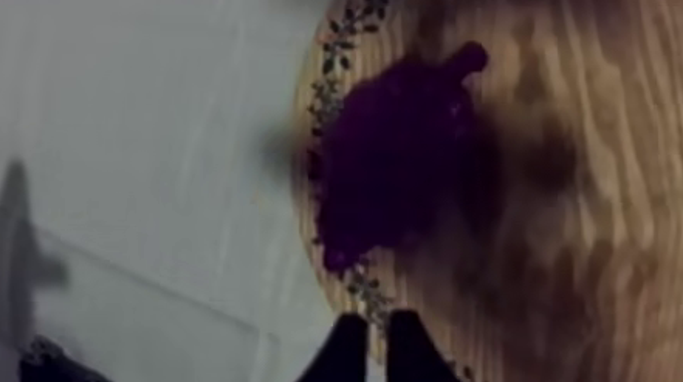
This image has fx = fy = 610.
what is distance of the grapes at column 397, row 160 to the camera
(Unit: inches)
11.2 inches

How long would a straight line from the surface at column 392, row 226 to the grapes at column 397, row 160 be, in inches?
1.4 inches

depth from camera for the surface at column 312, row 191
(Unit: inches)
13.6 inches

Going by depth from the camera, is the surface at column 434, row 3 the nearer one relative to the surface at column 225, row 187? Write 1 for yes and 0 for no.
1

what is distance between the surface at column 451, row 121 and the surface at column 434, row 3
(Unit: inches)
2.8 inches

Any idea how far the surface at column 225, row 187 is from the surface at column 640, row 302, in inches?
9.9 inches

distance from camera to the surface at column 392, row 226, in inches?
11.7 inches

